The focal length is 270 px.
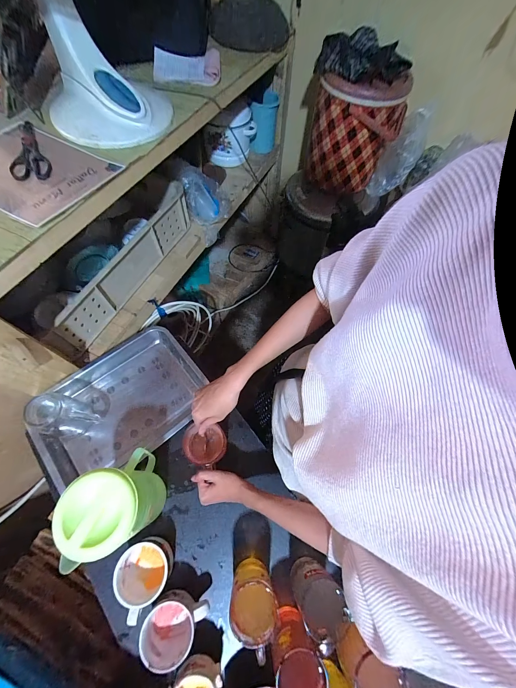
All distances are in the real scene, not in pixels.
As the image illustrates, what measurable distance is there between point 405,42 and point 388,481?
4.562 ft

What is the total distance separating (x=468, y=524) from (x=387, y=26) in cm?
140.5

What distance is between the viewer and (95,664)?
20.15 inches

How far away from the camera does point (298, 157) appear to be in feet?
4.806

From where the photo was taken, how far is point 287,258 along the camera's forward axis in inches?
62.59

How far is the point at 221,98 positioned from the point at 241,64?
0.196 metres

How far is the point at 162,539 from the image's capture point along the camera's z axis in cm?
51.1

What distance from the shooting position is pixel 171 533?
523 mm

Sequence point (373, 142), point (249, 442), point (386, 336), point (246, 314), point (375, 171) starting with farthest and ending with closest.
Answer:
point (246, 314) → point (375, 171) → point (373, 142) → point (249, 442) → point (386, 336)

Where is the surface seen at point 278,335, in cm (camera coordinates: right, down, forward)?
(3.4, -1.5, 45.2)

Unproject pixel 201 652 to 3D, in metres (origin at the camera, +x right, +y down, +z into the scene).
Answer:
(-0.095, 0.517, 0.445)

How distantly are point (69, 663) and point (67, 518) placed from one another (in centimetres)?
43.3

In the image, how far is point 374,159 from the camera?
100.9 centimetres

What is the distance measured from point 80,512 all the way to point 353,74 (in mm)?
1303

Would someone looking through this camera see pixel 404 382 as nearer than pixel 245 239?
Yes

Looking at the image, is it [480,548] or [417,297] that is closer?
[480,548]

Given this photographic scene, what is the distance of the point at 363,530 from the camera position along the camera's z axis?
0.254 metres

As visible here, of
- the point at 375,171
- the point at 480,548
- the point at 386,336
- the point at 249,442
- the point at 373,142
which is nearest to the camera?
the point at 480,548

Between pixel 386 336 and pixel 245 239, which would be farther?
pixel 245 239

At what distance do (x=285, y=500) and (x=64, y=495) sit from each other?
32.5 cm

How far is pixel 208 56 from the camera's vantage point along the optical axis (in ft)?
2.460

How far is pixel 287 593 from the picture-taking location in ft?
1.971

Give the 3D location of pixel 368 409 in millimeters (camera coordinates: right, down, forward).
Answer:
(113, 67, 272)
